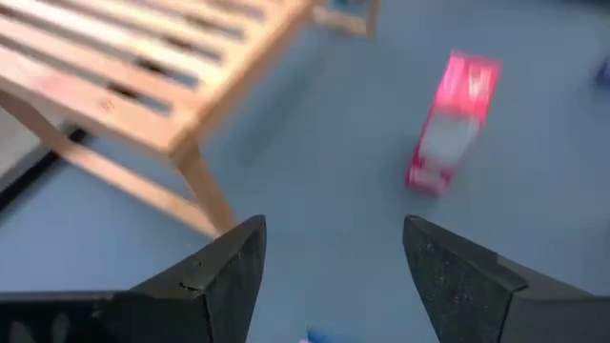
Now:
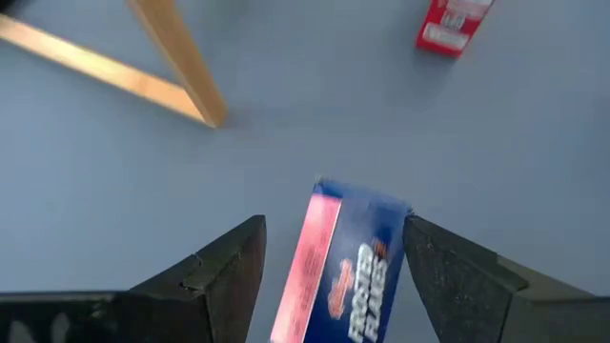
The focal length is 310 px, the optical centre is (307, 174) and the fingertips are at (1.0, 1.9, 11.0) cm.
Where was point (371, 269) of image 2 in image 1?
out of view
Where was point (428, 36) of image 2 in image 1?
[414, 178]
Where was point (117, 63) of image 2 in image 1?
[156, 186]
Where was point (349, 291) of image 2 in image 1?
out of view
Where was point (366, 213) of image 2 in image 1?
out of view
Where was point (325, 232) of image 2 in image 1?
out of view
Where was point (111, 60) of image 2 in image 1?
[152, 183]
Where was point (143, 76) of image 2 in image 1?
[175, 199]
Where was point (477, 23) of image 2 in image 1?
[452, 172]
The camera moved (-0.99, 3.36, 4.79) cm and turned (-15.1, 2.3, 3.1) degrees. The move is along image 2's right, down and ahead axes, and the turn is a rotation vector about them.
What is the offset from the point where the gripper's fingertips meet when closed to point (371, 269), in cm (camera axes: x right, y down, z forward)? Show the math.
Same point in image 1: out of view, so can't triangulate
Estimated depth ≈ 10.9 cm
Right of the camera = (x - centre x) × depth / focal length = (371 - 307) × 10.9 / 310 = 2.3 cm
Down from the camera = (y - centre y) × depth / focal length = (269 - 174) × 10.9 / 310 = 3.3 cm
From the fingertips = (right, down, depth) - fingertips = (2.3, 3.3, 10.9) - (1.0, 1.9, 11.0) = (1.3, 1.4, -0.1) cm
Between the fingers? maybe
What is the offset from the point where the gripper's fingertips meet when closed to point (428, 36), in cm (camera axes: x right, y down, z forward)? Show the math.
Same point in image 1: (414, 178)
Lens distortion: small
Without the rotation = (414, 178) rotated by (15.1, -2.3, -3.1) degrees = (401, 89)
Disparity in y = 89 - 36 = 53 px
Pixels from centre = 89 - 174 = -85 px
Depth = (focal length × move down - pixels from centre × move ahead) / disparity = (310 × 3.36 - (-85) × 4.79) / 53 = (1041.6 - (-407.15)) / 53 = 1448.75 / 53 = 27.3 cm
Right of the camera = (x - centre x) × depth / focal length = (428 - 307) × 27.3 / 310 = 10.7 cm
Down from the camera = (y - centre y) × depth / focal length = (36 - 174) × 27.3 / 310 = -12.2 cm
From the fingertips = (right, down, depth) - fingertips = (10.7, -12.2, 27.3) - (1.0, 1.9, 11.0) = (9.7, -14.1, 16.3) cm
Between the fingers? no
